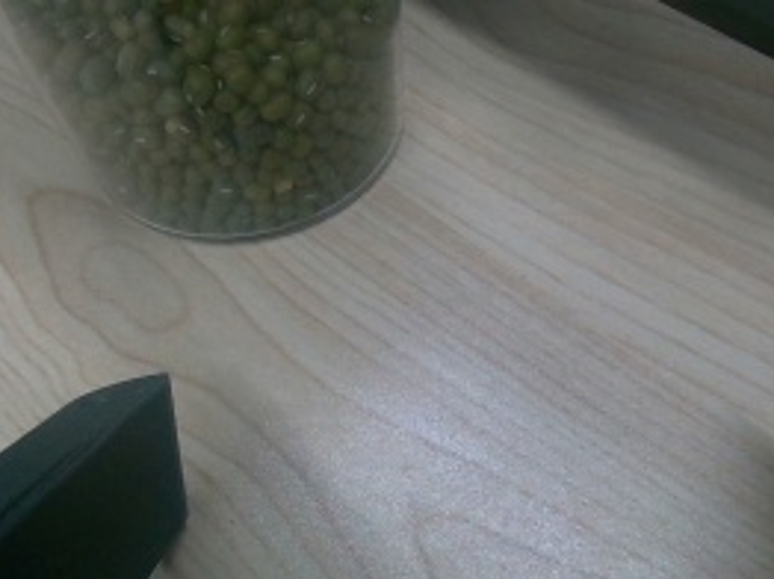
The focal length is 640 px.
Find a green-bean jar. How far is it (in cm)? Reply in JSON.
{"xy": [228, 96], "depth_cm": 8.9}
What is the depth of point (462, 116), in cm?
12.6
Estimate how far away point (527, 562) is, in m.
0.09
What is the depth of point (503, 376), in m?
0.10
